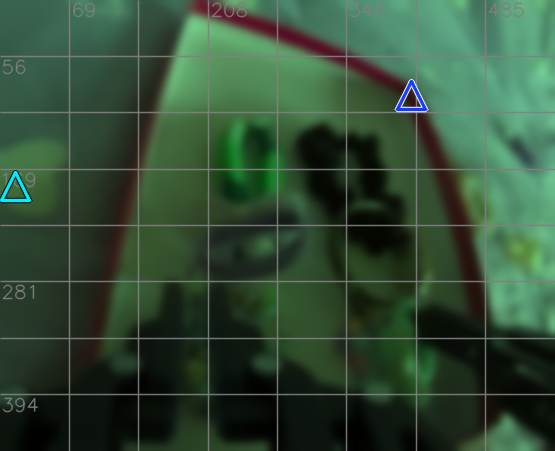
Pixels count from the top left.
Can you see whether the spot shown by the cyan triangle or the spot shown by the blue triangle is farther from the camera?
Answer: spot shown by the blue triangle
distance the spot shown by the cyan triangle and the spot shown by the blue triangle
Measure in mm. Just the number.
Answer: 315
